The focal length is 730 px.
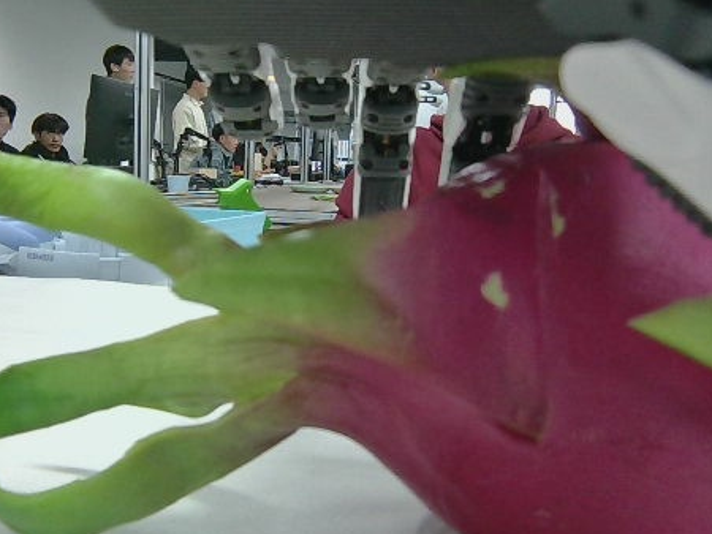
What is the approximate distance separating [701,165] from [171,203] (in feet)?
0.278

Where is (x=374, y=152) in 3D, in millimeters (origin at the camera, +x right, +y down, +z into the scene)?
(5, -32, 203)

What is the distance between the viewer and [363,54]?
94 mm

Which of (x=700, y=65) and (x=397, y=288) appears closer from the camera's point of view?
(x=700, y=65)

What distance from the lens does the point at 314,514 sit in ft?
0.666

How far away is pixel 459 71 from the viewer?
129 millimetres

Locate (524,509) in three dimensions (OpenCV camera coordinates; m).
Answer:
(0.027, 0.038, 0.119)

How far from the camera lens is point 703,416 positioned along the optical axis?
11.3 cm

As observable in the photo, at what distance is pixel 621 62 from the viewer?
7.9 centimetres

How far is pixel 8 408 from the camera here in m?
0.142

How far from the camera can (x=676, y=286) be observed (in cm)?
11.0

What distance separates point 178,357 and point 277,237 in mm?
33

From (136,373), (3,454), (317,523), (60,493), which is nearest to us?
(136,373)

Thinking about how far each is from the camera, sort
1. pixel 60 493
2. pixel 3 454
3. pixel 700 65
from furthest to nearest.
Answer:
pixel 3 454 > pixel 60 493 > pixel 700 65

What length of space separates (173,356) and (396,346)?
0.046 m

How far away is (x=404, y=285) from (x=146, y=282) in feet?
1.759

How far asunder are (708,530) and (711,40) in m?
0.079

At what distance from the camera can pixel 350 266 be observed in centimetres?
11.8

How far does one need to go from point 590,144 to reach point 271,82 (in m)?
0.075

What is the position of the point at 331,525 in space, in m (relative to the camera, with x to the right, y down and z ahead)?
(-0.007, 0.069, 0.198)

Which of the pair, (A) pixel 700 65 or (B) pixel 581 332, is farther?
(B) pixel 581 332

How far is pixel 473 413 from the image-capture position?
0.376ft

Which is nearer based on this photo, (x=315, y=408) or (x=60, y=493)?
(x=315, y=408)
